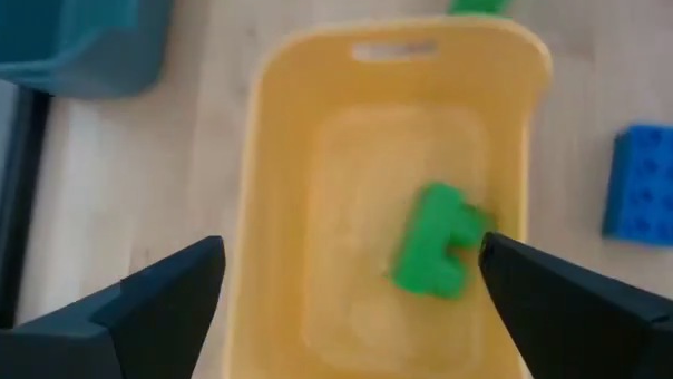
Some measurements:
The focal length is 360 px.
**Question:** Robot, how far forward along the gripper's axis is the yellow bin at (283, 213) from your fingertips?
A: 6.8 centimetres B: 10.3 centimetres
**Answer:** B

**Question:** Is the yellow bin at (283, 213) right of the gripper or left of it?
A: left B: right
**Answer:** A

